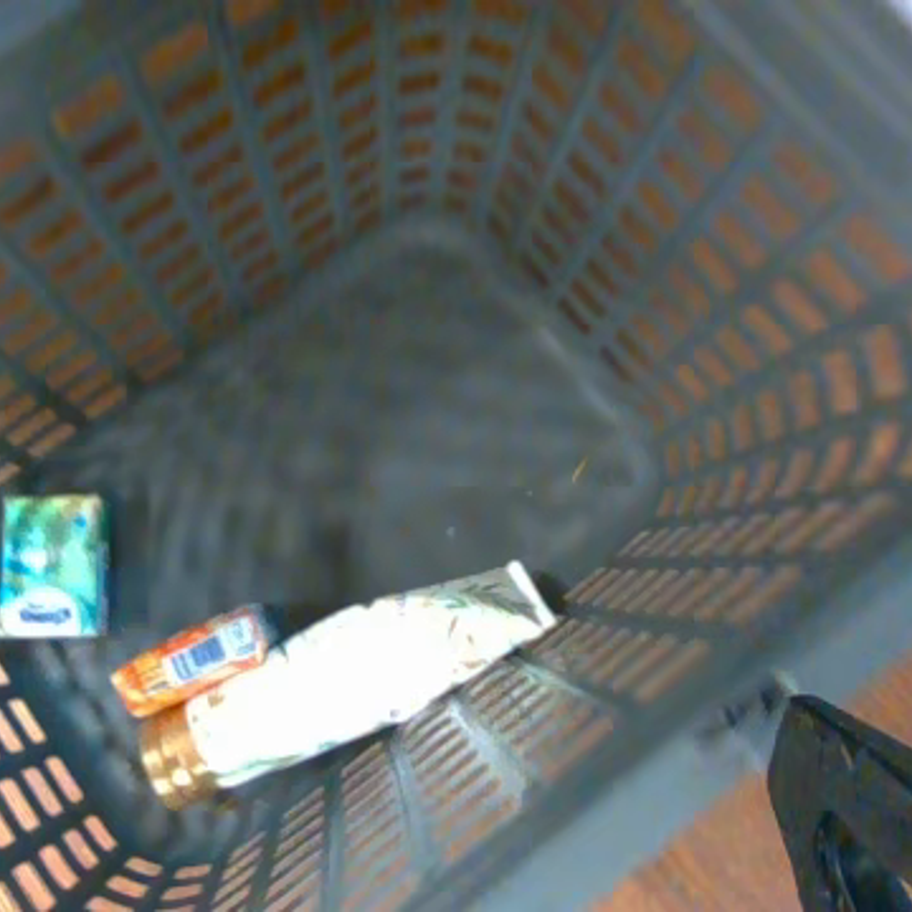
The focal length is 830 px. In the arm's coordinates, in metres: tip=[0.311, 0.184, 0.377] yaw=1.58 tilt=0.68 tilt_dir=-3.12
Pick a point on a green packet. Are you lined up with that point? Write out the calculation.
Green packet: at (57, 528)
Where the gripper would land if lowered straight down: (371, 675)
Offset right in the image ≈ -0.164 m
Offset up in the image ≈ 0.072 m
Image right, in the arm's axes = (cos(yaw), sin(yaw)) = (cos(1.58), sin(1.58)) = (-0.009, 1.000)
Image up, in the arm's axes = (-sin(yaw), cos(yaw)) = (-1.000, -0.009)
Move = offset right × image right + offset up × image up = -0.164 × (-0.009, 1.000) + 0.072 × (-1.000, -0.009) = (-0.071, -0.165) m
Target = tip + move = (0.311, 0.184) + (-0.071, -0.165) = (0.240, 0.019) m
Length of the move = √((-0.071)² + (-0.165)²) = 0.180 m
Lined up (within 0.02 m)? 0.180 ≥ 0.02, so no
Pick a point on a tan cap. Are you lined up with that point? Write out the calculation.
Tan cap: at (176, 768)
Where the gripper would land if lowered straight down: (371, 675)
Offset right in the image ≈ -0.091 m
Offset up in the image ≈ -0.043 m
Image right, in the arm's axes = (cos(yaw), sin(yaw)) = (cos(1.58), sin(1.58)) = (-0.009, 1.000)
Image up, in the arm's axes = (-sin(yaw), cos(yaw)) = (-1.000, -0.009)
Move = offset right × image right + offset up × image up = -0.091 × (-0.009, 1.000) + (-0.043) × (-1.000, -0.009) = (0.044, -0.091) m
Target = tip + move = (0.311, 0.184) + (0.044, -0.091) = (0.355, 0.093) m
Length of the move = √(0.044² + (-0.091)²) = 0.101 m
Lined up (within 0.02 m)? 0.101 ≥ 0.02, so no
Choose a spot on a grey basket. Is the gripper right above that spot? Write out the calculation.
Grey basket: at (439, 287)
Where the gripper would land if lowered straight down: (371, 675)
Offset right in the image ≈ 0.036 m
Offset up in the image ≈ 0.219 m
Image right, in the arm's axes = (cos(yaw), sin(yaw)) = (cos(1.58), sin(1.58)) = (-0.009, 1.000)
Image up, in the arm's axes = (-sin(yaw), cos(yaw)) = (-1.000, -0.009)
Move = offset right × image right + offset up × image up = 0.036 × (-0.009, 1.000) + 0.219 × (-1.000, -0.009) = (-0.219, 0.034) m
Target = tip + move = (0.311, 0.184) + (-0.219, 0.034) = (0.092, 0.218) m
Length of the move = √((-0.219)² + 0.034²) = 0.222 m
Lined up (within 0.02 m)? 0.222 ≥ 0.02, so no
